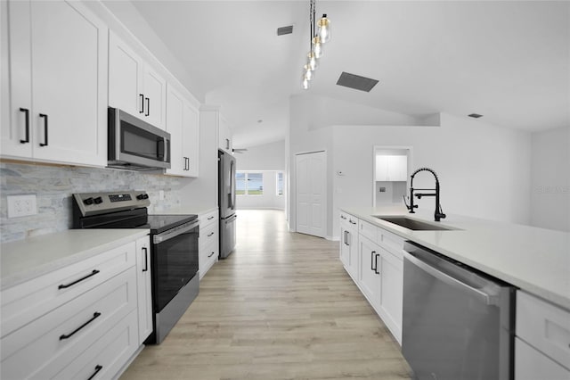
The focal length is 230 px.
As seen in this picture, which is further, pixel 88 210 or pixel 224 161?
pixel 224 161

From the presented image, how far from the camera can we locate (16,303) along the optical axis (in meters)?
0.82

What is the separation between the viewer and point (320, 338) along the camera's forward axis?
70.9 inches

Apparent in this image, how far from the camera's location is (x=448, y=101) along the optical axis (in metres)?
4.98

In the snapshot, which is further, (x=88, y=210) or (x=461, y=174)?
(x=461, y=174)

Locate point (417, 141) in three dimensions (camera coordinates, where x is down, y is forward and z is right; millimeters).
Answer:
(-1150, 5477, 3133)

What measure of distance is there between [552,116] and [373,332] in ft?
21.0

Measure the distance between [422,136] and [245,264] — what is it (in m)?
4.96

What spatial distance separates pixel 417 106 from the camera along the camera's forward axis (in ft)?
18.2

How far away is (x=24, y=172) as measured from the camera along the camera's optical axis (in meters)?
1.37

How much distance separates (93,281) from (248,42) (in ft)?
11.0

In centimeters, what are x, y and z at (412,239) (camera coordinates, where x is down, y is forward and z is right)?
(29, 134, 74)

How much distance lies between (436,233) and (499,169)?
625cm

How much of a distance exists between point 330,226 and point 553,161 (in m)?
5.59

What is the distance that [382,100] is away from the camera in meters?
5.61

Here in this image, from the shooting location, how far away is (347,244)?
289cm

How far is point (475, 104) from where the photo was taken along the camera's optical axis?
491 cm

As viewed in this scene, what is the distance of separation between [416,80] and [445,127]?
1.85 metres

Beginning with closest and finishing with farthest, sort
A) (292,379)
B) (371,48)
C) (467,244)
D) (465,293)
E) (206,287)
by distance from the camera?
(465,293)
(467,244)
(292,379)
(206,287)
(371,48)

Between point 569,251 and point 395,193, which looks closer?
point 569,251

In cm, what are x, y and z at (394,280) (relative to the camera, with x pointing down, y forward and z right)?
(65, 167, 79)

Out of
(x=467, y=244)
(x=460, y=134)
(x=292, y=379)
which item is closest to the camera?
(x=467, y=244)

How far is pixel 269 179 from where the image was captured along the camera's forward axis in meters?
12.1
